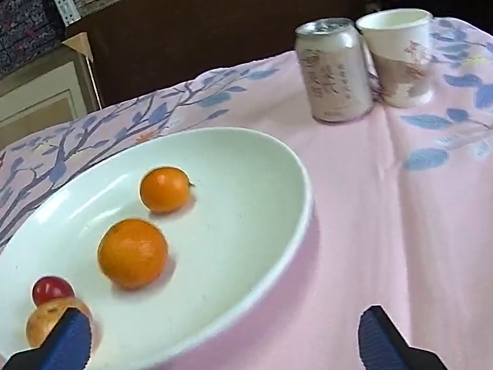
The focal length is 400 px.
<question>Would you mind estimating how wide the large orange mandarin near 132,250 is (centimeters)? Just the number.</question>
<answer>4</answer>
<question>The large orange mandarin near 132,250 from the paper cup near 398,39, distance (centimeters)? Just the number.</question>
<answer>28</answer>
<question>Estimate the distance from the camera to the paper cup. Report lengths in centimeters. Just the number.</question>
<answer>31</answer>
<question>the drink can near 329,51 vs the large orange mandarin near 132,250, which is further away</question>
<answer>drink can</answer>
